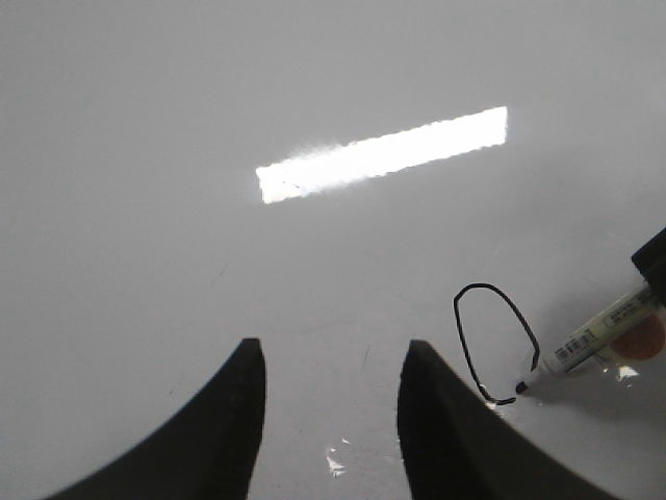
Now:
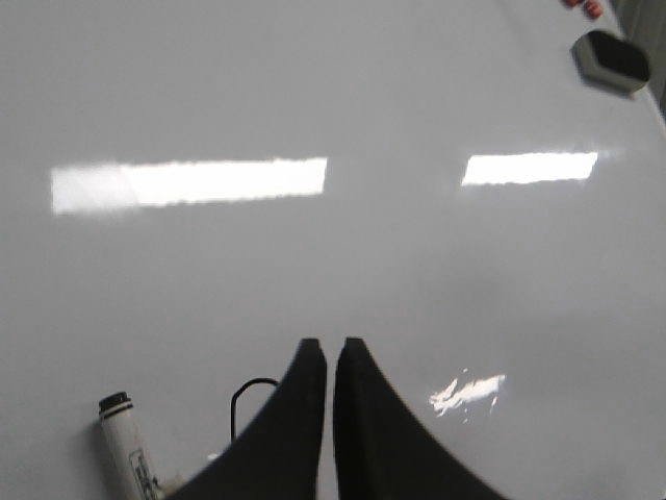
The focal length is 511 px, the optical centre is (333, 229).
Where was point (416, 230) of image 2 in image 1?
[621, 129]
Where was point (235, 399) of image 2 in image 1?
[456, 302]
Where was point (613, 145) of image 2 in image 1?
out of view
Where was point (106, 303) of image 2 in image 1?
[338, 231]
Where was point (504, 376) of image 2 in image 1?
out of view
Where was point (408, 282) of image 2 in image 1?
[619, 183]
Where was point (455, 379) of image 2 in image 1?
out of view
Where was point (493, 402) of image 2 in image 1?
out of view
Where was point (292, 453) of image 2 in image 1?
on the gripper
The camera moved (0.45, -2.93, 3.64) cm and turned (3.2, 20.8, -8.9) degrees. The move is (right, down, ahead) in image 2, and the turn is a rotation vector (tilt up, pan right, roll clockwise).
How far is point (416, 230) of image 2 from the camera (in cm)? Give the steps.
Same point in image 1: (621, 129)
Lens distortion: small
Corrected for the turn = (621, 129) rotated by (-3.2, -20.8, 8.9) degrees = (418, 195)
Parallax in y = 195 - 230 = -35 px
Pixels from centre = 195 - 229 = -34 px
Depth = (focal length * move down - pixels from centre * move ahead) / parallax = (511 * (-2.93) - (-34) * 3.64) / (-35) = (-1497.23 - (-123.76)) / (-35) = -1373.47 / (-35) = 39.2 cm
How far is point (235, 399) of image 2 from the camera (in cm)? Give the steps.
Same point in image 1: (456, 302)
Lens distortion: small
Corrected for the turn = (456, 302) rotated by (-3.2, -20.8, 8.9) degrees = (254, 334)
Parallax in y = 334 - 399 = -65 px
Pixels from centre = 334 - 229 = 105 px
Depth = (focal length * move down - pixels from centre * move ahead) / parallax = (511 * (-2.93) - 105 * 3.64) / (-65) = (-1497.23 - 382.2) / (-65) = -1879.43 / (-65) = 28.9 cm
